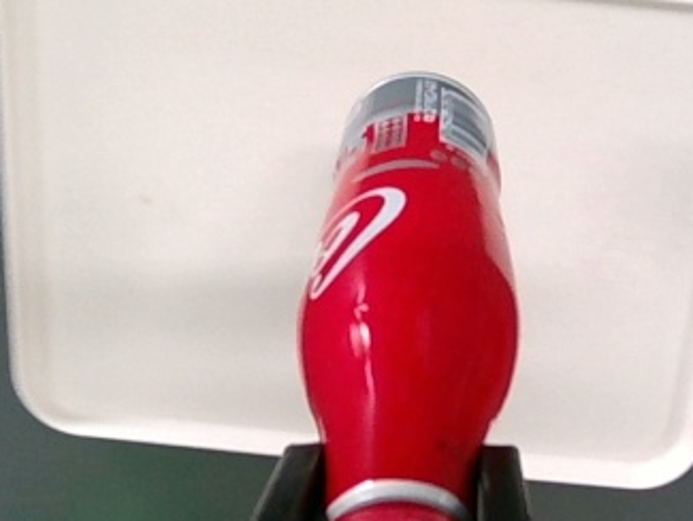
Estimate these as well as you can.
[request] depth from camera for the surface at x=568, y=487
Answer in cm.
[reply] 47.4
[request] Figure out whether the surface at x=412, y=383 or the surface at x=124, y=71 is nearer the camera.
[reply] surface at x=412, y=383
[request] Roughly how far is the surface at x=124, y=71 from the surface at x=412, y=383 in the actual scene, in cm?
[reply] 33.2
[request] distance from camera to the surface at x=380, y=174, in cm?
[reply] 18.5
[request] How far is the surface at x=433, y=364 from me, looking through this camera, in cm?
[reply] 14.7
